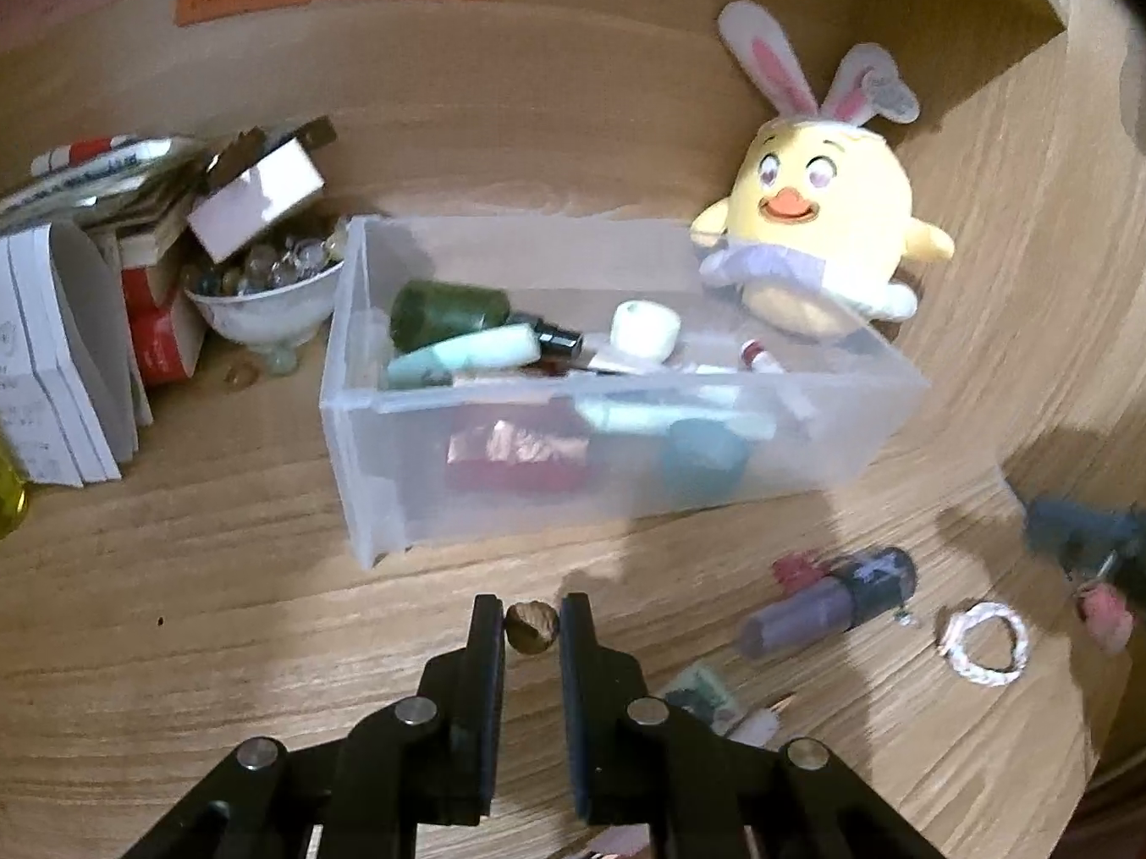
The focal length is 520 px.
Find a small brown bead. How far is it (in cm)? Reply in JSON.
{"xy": [532, 629], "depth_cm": 12.9}
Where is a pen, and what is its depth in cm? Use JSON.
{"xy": [754, 724], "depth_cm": 14.5}
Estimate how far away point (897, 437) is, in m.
0.289
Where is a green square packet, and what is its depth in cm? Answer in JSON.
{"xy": [695, 691], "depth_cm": 15.1}
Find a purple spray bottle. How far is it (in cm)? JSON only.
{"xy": [805, 623], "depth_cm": 16.4}
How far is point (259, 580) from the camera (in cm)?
17.7
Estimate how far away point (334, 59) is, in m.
0.225
